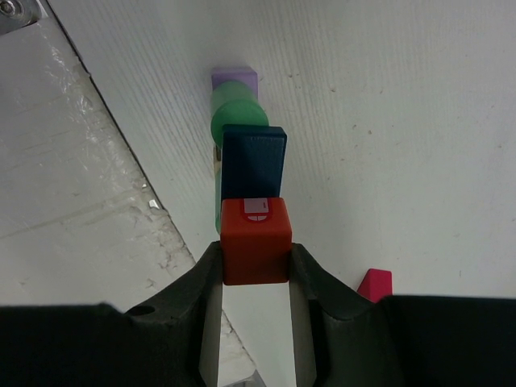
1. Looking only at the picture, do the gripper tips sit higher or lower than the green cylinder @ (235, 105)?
Lower.
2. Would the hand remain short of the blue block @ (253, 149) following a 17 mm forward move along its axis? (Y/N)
Y.
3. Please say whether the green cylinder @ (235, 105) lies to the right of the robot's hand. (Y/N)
N.
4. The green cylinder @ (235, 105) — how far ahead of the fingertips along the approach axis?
Roughly 50 mm.
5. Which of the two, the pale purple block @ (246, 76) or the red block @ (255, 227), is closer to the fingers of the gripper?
The red block.
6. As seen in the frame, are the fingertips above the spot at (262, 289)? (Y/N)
Y.
